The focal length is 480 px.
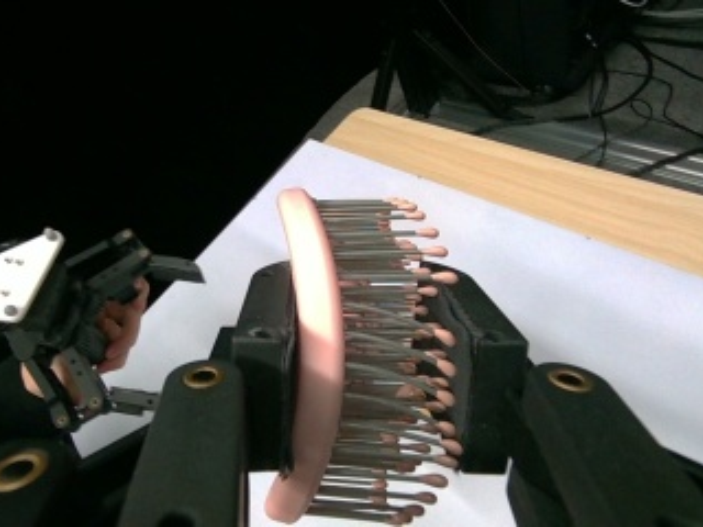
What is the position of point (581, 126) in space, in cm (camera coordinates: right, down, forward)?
(67.0, -40.4, 146.3)

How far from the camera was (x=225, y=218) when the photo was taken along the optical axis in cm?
143.4

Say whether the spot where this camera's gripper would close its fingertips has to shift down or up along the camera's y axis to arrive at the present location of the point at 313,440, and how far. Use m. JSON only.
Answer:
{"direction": "down", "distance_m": 0.024}

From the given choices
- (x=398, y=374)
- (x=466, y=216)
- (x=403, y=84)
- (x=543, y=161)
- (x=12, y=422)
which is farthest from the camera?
(x=403, y=84)

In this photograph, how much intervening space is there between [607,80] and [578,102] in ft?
0.37

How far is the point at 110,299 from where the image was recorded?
374 mm

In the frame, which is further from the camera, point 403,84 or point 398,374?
point 403,84

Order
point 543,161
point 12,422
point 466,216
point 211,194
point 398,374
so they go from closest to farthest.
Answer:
point 398,374
point 12,422
point 466,216
point 543,161
point 211,194

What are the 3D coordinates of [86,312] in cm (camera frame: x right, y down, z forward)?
(-19.0, 3.5, 32.5)

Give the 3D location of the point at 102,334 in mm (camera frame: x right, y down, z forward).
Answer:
(-195, 56, 357)

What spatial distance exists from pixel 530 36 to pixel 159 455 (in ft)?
5.26

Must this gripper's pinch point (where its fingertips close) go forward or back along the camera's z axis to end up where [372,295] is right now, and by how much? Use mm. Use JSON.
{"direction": "back", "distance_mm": 17}

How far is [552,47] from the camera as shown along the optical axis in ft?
4.63

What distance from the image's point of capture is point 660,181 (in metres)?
1.29

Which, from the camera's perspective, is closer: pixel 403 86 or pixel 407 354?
pixel 407 354

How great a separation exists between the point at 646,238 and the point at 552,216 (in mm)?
86

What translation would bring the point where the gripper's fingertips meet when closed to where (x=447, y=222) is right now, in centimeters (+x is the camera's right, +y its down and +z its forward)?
(10.4, -5.1, 42.0)

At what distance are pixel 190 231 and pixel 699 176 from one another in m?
1.34

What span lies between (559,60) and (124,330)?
1.46m

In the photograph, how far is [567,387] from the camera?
0.232 ft

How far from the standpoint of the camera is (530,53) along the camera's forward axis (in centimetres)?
144.8

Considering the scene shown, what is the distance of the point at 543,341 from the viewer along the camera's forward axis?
425 millimetres

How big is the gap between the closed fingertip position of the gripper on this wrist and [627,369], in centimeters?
36.1

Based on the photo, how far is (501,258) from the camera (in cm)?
48.5

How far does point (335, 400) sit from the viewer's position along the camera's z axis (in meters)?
0.08

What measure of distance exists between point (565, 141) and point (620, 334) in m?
1.19

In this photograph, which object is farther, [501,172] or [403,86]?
[403,86]
